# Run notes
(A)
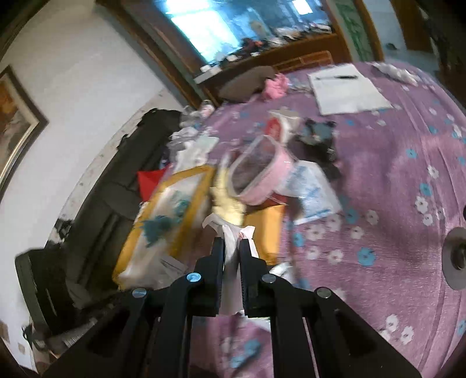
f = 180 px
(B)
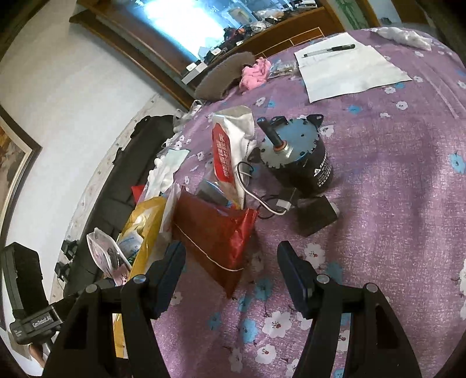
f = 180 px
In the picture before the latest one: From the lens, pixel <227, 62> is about 43.7 in away.
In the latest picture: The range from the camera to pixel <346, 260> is 4.2 in.
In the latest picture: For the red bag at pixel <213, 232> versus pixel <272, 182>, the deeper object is pixel <272, 182>.
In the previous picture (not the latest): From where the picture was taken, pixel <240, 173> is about 10.6 in away.
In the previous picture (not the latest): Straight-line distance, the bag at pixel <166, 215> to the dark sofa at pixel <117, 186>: 39.1 in.
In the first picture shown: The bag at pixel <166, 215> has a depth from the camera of 15.4 in.
